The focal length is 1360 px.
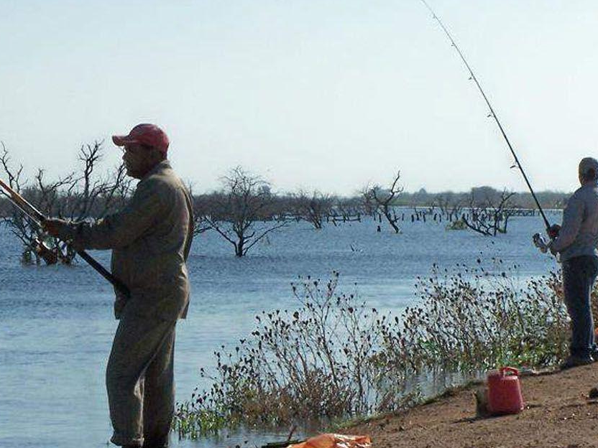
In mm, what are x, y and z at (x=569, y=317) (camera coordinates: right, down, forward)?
(2663, 923, 13556)

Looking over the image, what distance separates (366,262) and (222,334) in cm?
3292

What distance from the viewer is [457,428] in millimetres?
9068

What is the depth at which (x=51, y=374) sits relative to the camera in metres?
18.3

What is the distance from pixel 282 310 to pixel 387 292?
5.76 metres

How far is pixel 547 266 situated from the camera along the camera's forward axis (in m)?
48.4

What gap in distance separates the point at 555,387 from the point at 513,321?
4337mm

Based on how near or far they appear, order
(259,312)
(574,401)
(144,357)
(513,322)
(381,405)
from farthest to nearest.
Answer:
(259,312), (513,322), (381,405), (574,401), (144,357)

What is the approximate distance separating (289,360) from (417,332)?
5.51ft

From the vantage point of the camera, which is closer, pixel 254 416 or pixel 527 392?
pixel 527 392

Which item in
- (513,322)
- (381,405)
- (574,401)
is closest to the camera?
(574,401)

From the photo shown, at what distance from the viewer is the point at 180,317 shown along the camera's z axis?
792 cm

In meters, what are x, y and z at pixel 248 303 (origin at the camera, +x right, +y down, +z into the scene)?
(-1.16, 1.82, 31.05)

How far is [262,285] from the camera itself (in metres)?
39.5

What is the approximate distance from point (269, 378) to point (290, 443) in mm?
4025

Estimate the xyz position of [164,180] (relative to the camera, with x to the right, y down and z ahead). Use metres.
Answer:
(-0.75, -0.24, 7.50)

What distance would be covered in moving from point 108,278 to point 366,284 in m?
30.1

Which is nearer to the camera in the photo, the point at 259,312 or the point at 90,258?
the point at 90,258

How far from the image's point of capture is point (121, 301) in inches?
301

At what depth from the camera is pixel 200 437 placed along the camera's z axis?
41.0 ft

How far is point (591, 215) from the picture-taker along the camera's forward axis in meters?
11.7

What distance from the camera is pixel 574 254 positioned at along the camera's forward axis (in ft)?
39.0

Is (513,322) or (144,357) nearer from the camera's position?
(144,357)
